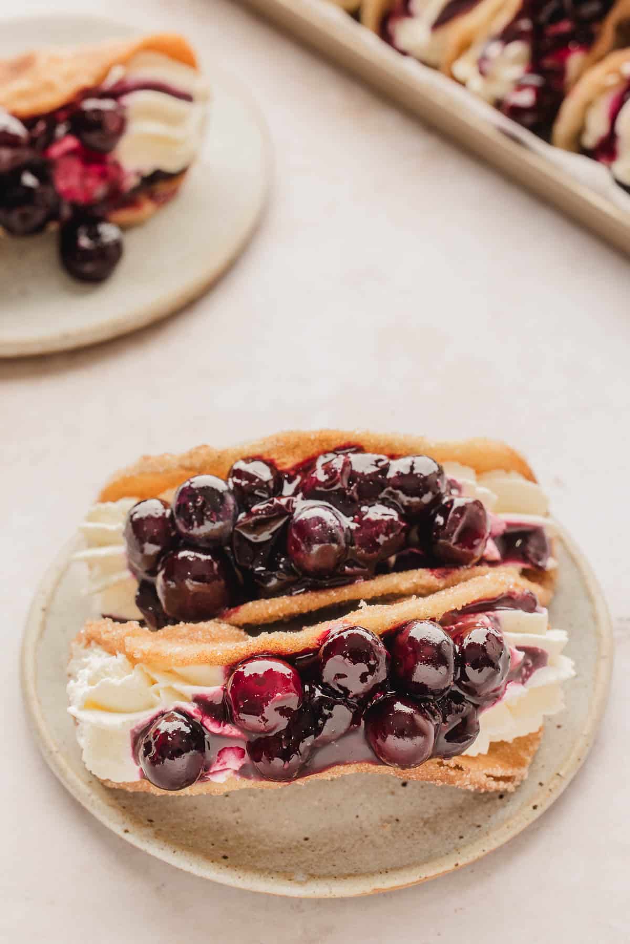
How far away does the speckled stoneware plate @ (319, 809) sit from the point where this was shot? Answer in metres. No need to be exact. 0.44 metres
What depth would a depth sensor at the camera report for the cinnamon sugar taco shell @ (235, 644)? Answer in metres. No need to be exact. 0.42 metres
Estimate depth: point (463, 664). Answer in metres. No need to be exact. 0.41 metres
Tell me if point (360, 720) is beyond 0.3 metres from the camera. yes
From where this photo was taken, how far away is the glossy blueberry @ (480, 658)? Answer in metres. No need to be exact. 0.41 metres
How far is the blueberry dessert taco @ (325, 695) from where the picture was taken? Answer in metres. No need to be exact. 0.41 metres
